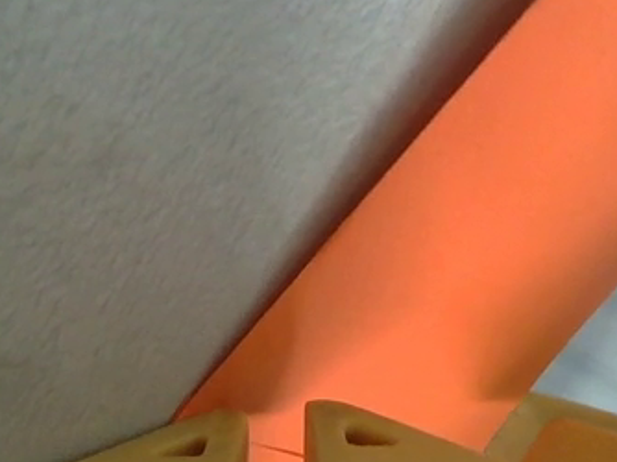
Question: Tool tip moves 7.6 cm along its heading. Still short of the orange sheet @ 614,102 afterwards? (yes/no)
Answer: no

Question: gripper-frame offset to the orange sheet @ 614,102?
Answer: Using the gripper's own axes, the move from the fingertips to the orange sheet @ 614,102 is 5.8 cm to the right, 2.9 cm up and 4.5 cm forward.

